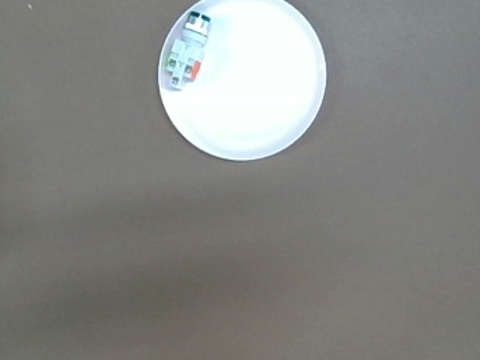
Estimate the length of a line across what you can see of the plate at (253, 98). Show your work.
Physical span ≈ 18.6 cm
Edges: (157, 75), (325, 75)
Span in pixels = 325 - 157 = 168 px
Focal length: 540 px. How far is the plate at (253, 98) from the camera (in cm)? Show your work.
Distance = focal length × physical span / span in pixels = 540 × 18.6 / 168 = 59.8 cm
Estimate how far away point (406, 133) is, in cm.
61.4
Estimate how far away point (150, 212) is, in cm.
63.9
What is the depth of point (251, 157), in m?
0.613
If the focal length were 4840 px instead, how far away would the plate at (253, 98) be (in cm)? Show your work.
Distance = focal length × physical span / span in pixels = 4840 × 18.6 / 168 = 535.9 cm
